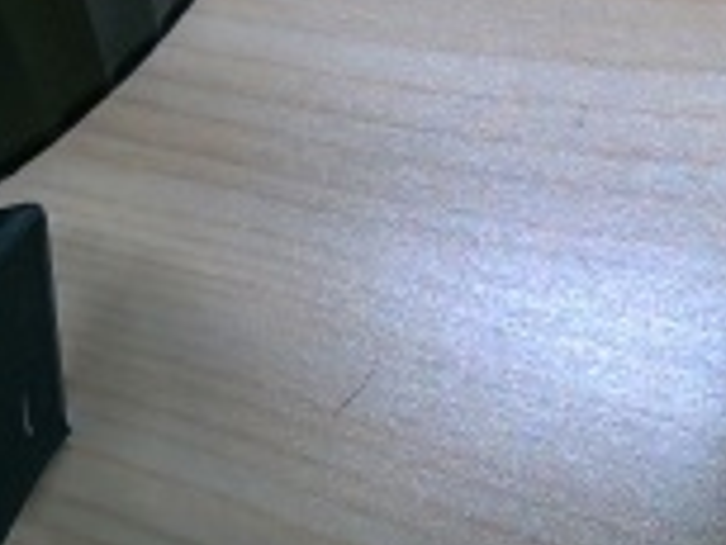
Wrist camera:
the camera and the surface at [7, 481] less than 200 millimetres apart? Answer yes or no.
Yes

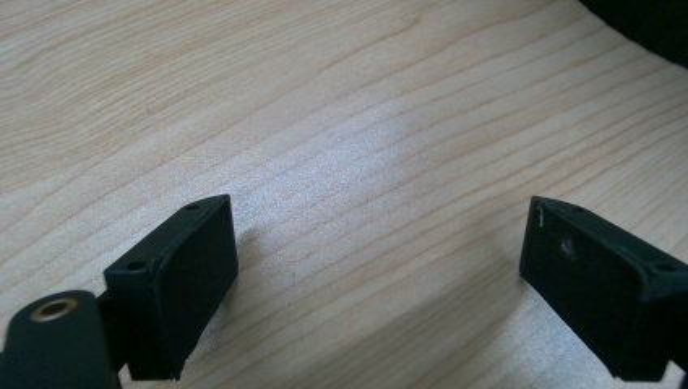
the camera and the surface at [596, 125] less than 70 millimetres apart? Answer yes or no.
No

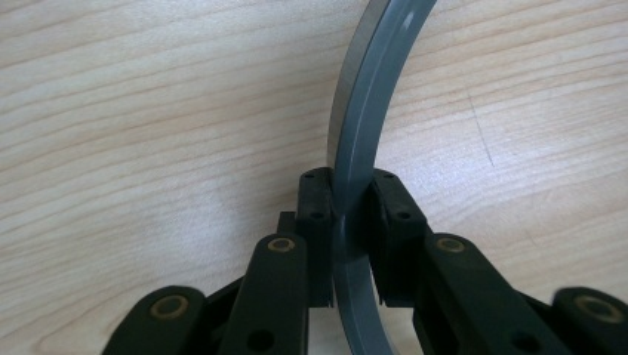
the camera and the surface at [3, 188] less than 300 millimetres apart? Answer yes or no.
Yes

